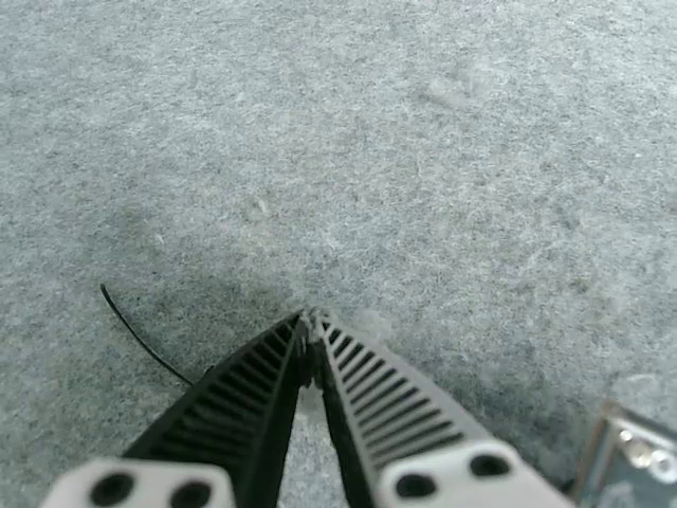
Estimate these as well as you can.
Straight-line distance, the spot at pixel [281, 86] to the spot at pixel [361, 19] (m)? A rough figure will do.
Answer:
approximately 0.08 meters
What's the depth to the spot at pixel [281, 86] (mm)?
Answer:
approximately 305 millimeters
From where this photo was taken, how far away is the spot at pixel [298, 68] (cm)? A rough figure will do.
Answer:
approximately 31 centimeters
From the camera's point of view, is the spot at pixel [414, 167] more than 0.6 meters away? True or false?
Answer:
false
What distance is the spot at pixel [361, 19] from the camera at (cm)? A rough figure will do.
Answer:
approximately 34 centimeters
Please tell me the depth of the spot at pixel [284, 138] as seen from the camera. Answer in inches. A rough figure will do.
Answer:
approximately 11 inches
